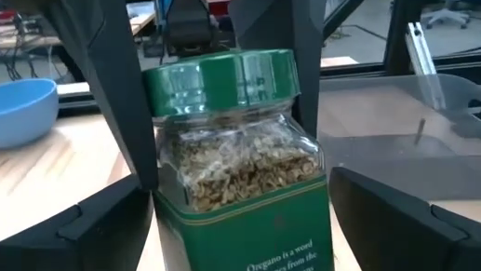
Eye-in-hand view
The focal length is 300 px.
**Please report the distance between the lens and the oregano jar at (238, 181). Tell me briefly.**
Estimated at 76 mm.

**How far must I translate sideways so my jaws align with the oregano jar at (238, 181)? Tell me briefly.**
Something like 5 mm to the left.

